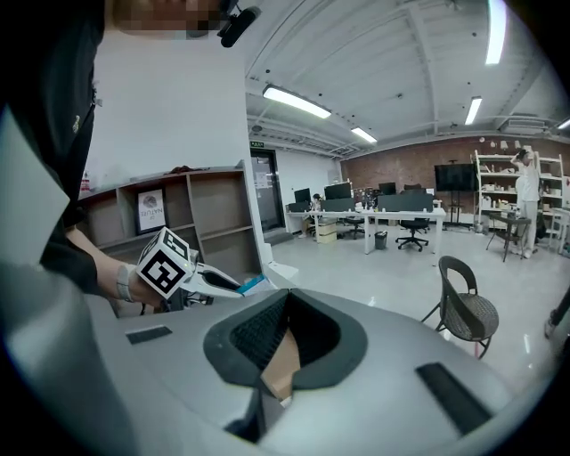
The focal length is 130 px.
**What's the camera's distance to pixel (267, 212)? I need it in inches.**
It's roughly 154.5 in from the lens.

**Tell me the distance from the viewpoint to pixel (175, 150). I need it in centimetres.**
I'd say 51.4 cm.

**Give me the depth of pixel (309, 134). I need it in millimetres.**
The camera is 3317 mm from pixel (309, 134).

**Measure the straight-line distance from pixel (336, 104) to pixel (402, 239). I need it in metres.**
Around 3.177 m, point to point.

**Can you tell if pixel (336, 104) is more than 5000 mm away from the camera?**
nope

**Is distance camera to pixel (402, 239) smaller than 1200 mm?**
nope

